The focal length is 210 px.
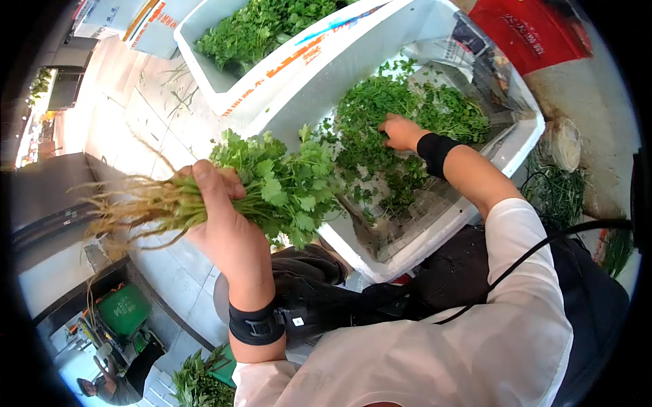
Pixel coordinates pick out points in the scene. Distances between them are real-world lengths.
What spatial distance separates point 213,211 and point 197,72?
1.449 ft

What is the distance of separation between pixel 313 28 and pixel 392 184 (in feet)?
1.587

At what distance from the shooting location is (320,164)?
0.865 ft

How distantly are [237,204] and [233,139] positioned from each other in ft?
0.237

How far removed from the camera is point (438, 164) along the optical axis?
33.2 cm

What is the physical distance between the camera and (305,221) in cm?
25.1

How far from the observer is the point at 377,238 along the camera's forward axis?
0.558m

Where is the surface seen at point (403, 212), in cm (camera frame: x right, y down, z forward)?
(21.8, 3.3, 58.2)

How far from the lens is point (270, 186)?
0.686ft

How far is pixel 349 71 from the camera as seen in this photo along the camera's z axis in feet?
1.390

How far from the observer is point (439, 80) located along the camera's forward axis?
0.519 metres

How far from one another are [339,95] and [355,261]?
44.7 cm

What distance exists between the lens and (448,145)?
0.327 m

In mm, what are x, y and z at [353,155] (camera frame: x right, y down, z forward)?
(75, -139, 617)

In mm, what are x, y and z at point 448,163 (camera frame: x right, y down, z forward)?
(199, -64, 304)

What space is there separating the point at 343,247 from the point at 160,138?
37.29 inches

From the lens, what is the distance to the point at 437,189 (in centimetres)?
51.7
